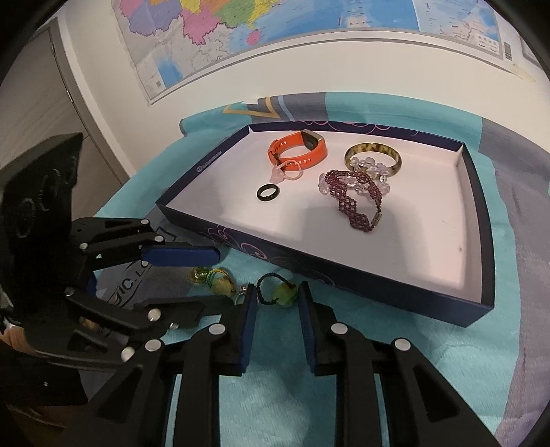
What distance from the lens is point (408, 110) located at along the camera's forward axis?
216 millimetres

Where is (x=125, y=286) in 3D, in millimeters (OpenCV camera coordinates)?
(-161, 52, 179)

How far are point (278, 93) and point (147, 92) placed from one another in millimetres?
520

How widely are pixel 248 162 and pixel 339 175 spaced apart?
135mm

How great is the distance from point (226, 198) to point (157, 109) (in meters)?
0.621

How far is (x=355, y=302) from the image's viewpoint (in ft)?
0.383

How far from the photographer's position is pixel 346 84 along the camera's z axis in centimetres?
25.4

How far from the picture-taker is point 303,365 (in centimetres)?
10.2

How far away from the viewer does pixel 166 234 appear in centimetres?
21.5

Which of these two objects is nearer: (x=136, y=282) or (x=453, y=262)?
(x=453, y=262)

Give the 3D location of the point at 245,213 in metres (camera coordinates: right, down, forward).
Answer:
(-0.029, -0.024, 0.196)

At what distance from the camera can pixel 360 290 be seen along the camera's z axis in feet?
0.361

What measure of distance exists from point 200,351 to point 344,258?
108 millimetres

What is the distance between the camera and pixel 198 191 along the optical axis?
24.1 centimetres

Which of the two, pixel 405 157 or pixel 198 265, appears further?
pixel 405 157

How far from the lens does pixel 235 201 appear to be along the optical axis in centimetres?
21.2

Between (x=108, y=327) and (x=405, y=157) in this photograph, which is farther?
(x=405, y=157)

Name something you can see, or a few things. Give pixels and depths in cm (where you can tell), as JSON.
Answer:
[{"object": "purple beaded bracelet", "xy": [354, 199]}, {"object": "large map", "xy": [275, 31]}, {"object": "dark blue tray", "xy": [240, 245], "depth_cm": 15.5}, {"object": "cloth", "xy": [401, 390], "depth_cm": 4.5}, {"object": "black ring", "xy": [268, 192]}, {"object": "orange watch", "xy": [295, 151]}]
